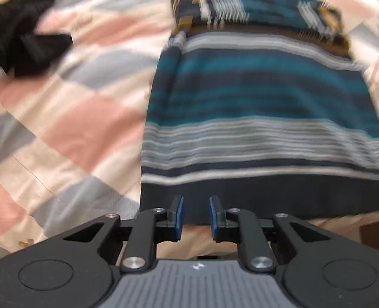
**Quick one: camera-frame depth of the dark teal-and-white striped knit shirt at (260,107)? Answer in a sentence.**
The camera's distance to the dark teal-and-white striped knit shirt at (260,107) comes out to 31.7 cm.

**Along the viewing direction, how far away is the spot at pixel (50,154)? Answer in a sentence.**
Measured from the camera, the spot at pixel (50,154) is 31.0 cm away.

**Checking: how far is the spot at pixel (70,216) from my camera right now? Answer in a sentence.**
In this image, the depth of the spot at pixel (70,216) is roughly 27.3 cm.

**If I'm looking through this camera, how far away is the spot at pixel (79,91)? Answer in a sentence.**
The image puts the spot at pixel (79,91) at a depth of 34.5 cm.

